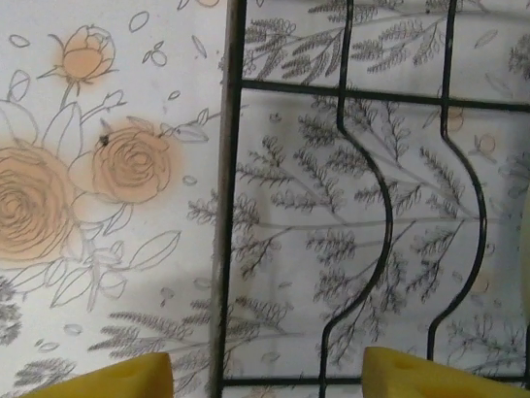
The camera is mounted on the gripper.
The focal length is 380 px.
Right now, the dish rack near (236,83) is 0.095 meters from the gripper tips.
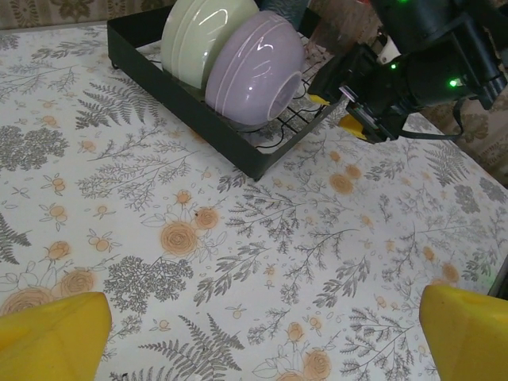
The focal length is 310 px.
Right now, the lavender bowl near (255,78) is 0.297 meters from the gripper tips.
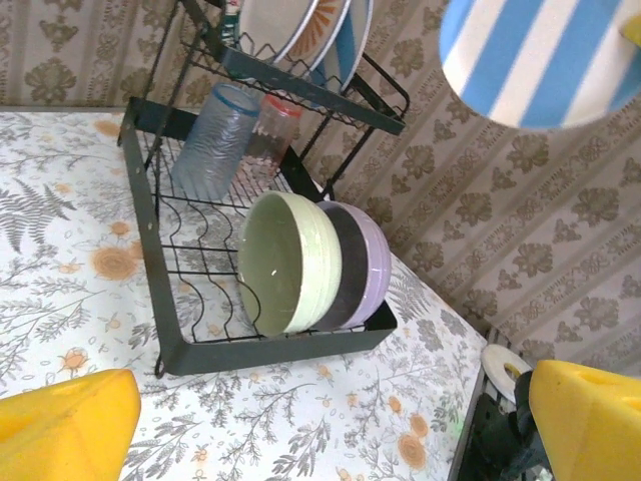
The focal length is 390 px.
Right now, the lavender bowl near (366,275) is 0.316 meters from the gripper tips.
